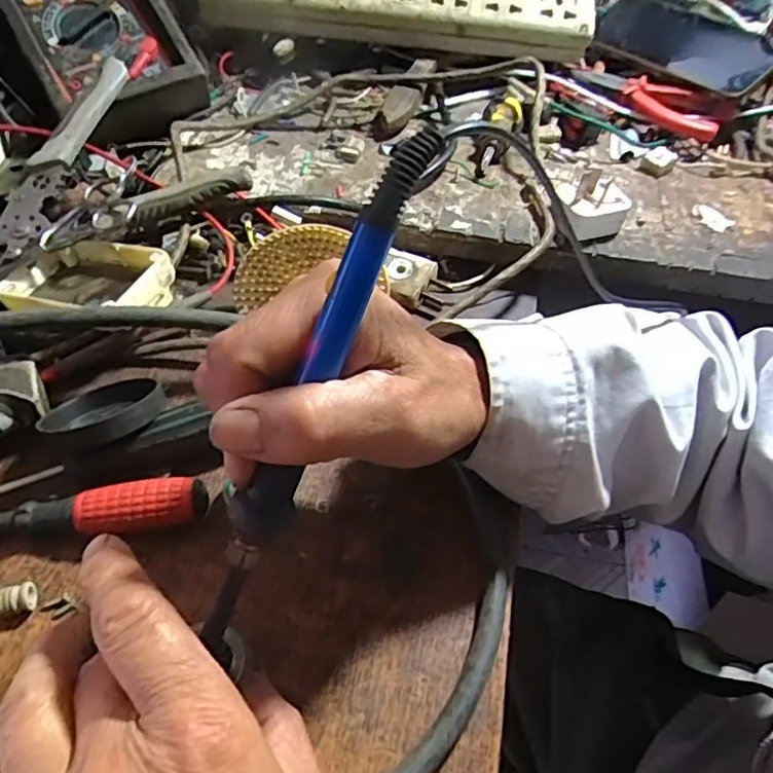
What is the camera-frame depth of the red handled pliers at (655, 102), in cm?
53.0
